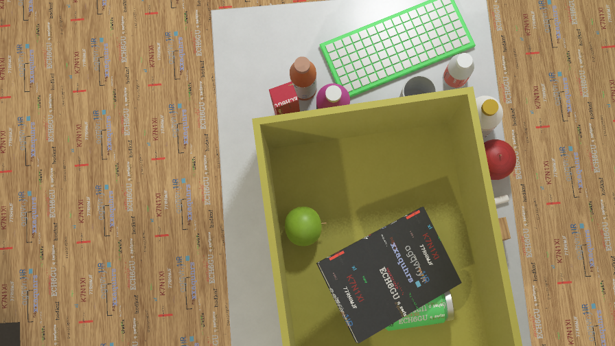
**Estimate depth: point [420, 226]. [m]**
I'd estimate 1.42 metres.

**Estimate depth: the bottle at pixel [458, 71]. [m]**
I'd estimate 1.47 metres.

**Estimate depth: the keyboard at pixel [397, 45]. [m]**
I'd estimate 1.56 metres.

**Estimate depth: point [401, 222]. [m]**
I'd estimate 1.41 metres.

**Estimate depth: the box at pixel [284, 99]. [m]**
I'd estimate 1.36 metres.

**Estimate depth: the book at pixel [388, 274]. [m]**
I'd estimate 1.39 metres.

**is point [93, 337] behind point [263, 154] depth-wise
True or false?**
True

